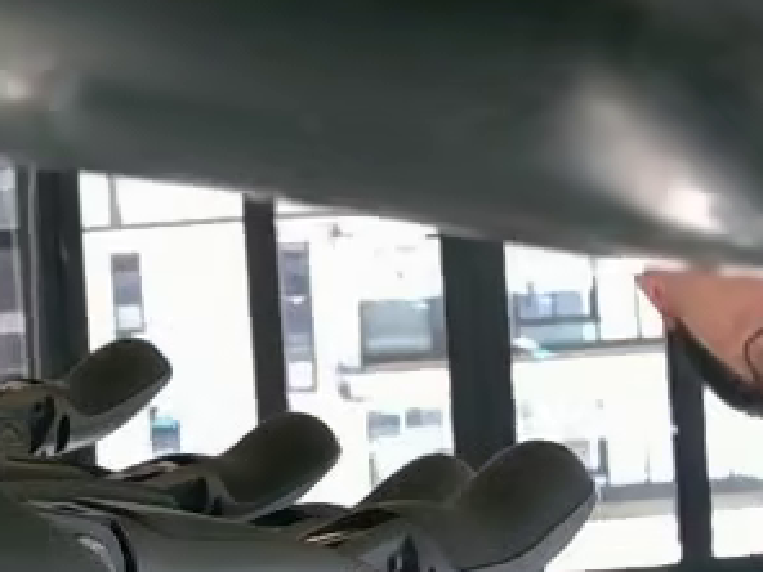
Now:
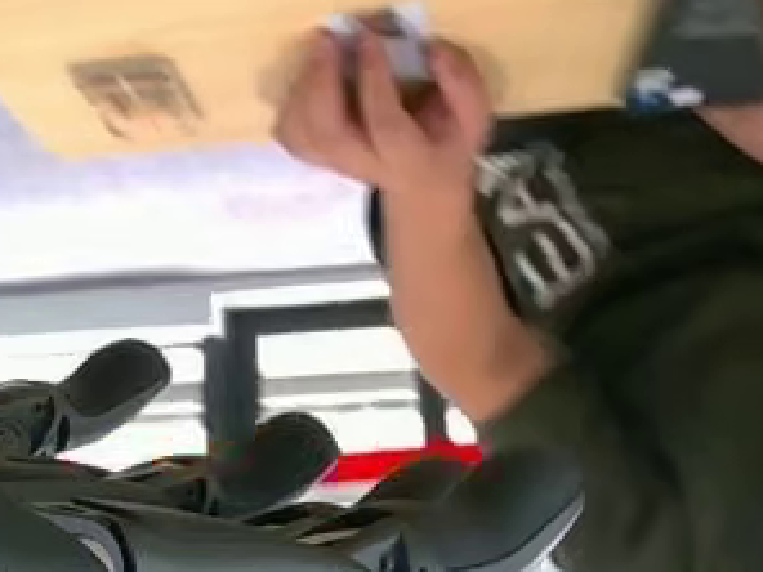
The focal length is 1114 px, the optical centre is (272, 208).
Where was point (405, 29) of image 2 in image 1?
out of view
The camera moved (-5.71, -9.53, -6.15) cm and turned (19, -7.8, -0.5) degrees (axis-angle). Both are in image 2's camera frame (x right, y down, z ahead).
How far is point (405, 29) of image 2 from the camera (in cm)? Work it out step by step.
Same point in image 1: out of view, so can't triangulate
Depth ~ 58.3 cm
